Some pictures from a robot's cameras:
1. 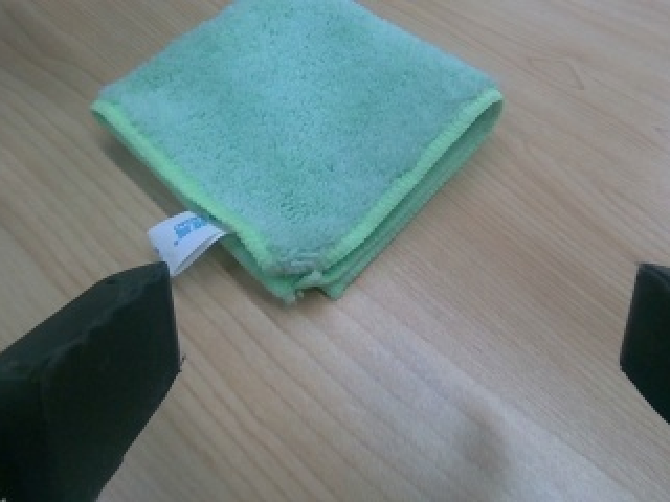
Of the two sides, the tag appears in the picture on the left.
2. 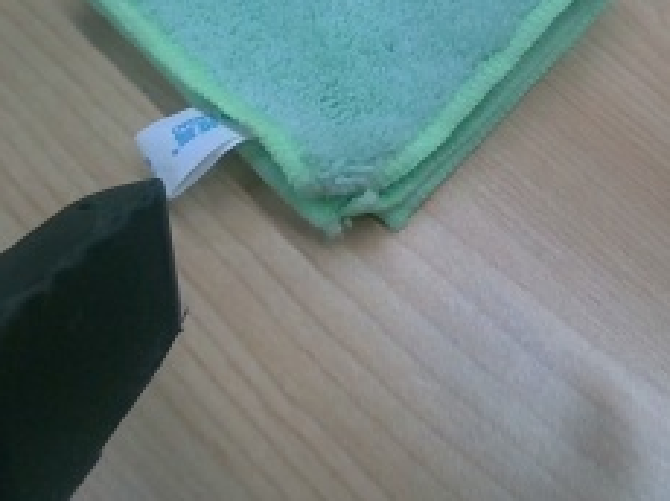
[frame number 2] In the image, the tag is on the left.
